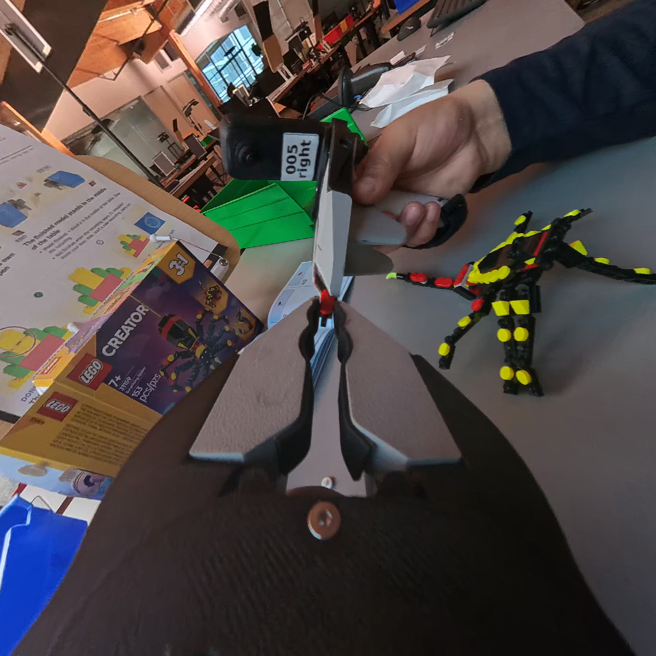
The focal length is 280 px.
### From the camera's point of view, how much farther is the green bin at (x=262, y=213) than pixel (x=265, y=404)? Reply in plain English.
Around 374 mm deeper.

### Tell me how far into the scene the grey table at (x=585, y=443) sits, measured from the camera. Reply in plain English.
Close to 138 mm.

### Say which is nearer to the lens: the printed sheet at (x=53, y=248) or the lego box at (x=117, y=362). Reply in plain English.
The lego box is nearer the lens.

